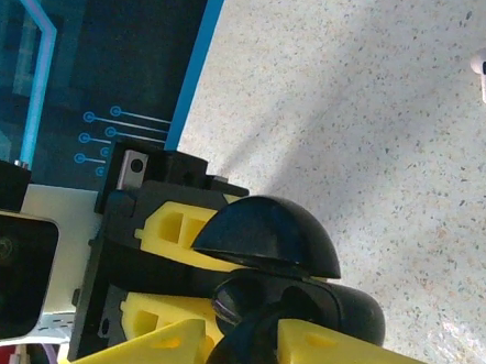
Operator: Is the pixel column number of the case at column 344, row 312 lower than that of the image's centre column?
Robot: no
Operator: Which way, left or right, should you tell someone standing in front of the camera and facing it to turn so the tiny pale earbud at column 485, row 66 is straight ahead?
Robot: left
